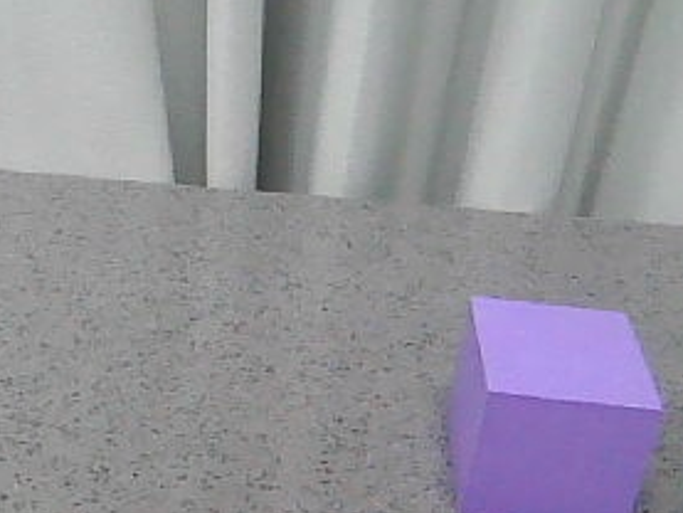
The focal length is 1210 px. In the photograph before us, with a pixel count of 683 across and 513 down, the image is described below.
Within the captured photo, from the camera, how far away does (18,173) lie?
633mm

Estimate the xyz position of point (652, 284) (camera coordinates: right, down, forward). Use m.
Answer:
(0.155, 0.014, 0.612)

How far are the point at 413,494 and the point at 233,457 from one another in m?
0.069

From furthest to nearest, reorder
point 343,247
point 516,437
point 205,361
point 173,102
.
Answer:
1. point 173,102
2. point 343,247
3. point 205,361
4. point 516,437

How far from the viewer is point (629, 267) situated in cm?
62.4

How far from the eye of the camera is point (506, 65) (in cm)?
63.3

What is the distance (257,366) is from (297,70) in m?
0.203

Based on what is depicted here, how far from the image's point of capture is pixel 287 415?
48.6cm

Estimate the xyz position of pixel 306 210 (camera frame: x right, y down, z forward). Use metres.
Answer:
(-0.018, -0.024, 0.637)

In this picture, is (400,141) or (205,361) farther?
(400,141)

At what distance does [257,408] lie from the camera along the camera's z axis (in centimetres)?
48.8

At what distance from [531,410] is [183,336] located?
17.2 cm

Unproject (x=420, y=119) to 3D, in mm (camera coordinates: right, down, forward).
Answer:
(45, -78, 689)

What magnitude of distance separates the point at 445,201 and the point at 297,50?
0.129 metres

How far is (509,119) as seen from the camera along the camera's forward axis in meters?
0.645

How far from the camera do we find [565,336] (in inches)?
17.77

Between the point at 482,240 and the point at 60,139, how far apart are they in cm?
22.8

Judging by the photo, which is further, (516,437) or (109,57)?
(109,57)

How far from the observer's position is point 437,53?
2.197ft

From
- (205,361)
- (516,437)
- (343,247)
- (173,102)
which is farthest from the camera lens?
(173,102)

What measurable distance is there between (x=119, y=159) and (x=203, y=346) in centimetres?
16.1

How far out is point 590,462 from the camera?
42.9 centimetres
